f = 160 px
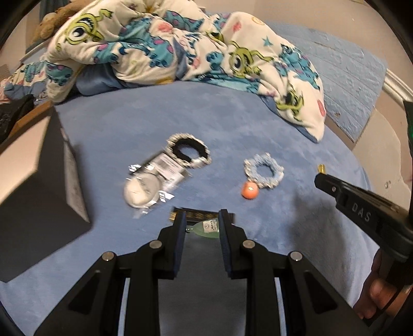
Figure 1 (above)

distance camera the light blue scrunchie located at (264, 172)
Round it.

I'd estimate 10 inches.

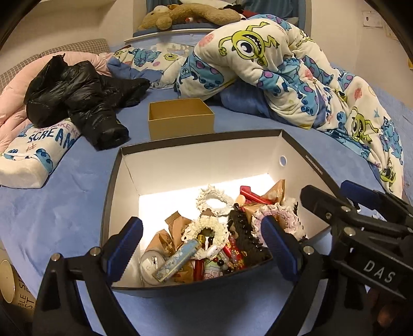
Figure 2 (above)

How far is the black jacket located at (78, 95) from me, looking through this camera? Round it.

It's 16 inches away.

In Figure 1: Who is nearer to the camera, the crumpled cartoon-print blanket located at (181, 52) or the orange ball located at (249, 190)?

The orange ball is the nearer one.

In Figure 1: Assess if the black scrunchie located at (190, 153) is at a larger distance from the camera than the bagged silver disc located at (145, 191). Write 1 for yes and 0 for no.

1

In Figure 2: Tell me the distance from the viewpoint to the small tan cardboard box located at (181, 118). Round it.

17 inches from the camera.

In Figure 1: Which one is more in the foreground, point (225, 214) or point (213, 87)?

point (225, 214)

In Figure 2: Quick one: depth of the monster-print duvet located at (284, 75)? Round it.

Close to 20 inches.

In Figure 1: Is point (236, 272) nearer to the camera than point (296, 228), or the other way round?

Point (236, 272).

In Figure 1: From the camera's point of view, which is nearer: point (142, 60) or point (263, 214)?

Point (263, 214) is nearer.

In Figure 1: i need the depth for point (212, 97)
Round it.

The depth is 17 inches.

